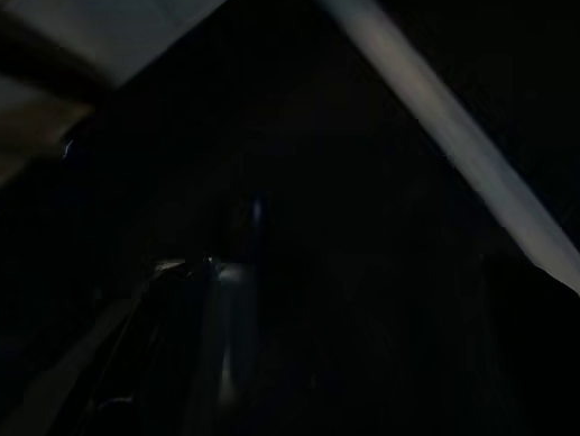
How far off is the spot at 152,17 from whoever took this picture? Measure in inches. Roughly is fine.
Roughly 25 in.
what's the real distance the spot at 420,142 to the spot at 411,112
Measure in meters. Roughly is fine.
It's about 0.04 m.
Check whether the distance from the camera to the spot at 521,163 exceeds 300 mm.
yes
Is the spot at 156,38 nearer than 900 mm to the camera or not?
yes
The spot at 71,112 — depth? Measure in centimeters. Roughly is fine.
It's roughly 68 cm from the lens.
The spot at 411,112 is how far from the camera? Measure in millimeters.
It's 649 mm away.
